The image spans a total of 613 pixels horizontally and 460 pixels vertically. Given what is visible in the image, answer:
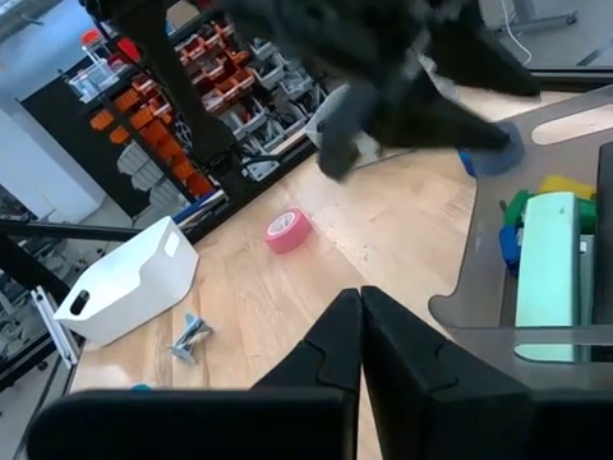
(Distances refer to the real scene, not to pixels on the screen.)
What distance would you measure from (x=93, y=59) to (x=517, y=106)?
9.067 ft

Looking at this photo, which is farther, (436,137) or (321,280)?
(321,280)

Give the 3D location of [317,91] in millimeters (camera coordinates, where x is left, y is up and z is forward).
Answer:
(-64, 801, 2390)

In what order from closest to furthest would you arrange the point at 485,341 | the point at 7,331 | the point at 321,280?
the point at 485,341 < the point at 321,280 < the point at 7,331

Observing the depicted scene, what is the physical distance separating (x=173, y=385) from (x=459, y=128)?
0.39 meters

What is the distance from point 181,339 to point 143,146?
2463mm

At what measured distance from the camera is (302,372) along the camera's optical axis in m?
0.06

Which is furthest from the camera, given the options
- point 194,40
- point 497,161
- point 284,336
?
point 194,40

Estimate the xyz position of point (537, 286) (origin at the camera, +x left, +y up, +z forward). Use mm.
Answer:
(-128, -32, 225)

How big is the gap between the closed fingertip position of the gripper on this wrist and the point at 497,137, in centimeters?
17.9

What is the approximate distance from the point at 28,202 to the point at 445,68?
5054mm

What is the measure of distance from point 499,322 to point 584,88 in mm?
295

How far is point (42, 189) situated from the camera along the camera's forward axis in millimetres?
4331

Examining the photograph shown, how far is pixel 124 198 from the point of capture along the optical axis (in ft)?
12.07

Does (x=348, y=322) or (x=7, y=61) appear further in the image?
(x=7, y=61)

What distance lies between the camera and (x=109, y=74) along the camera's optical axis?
2493mm

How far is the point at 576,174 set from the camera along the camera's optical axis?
30.6 centimetres

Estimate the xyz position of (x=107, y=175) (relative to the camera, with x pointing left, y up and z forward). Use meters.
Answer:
(1.733, 0.474, 3.635)

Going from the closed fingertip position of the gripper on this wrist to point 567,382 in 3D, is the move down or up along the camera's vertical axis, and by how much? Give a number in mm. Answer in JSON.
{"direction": "down", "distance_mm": 54}

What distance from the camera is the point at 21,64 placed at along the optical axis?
3945mm

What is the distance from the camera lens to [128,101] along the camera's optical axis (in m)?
2.54

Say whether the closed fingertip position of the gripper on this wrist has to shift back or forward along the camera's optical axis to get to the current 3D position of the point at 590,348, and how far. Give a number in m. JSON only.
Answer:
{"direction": "forward", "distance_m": 0.081}

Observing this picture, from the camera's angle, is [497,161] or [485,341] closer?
[485,341]

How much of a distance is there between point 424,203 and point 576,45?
2642 millimetres

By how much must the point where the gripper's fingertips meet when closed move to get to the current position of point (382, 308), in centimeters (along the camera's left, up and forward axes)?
(-0.3, 0.3, -2.0)

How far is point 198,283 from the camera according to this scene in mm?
614

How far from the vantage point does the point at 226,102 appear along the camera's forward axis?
2343mm
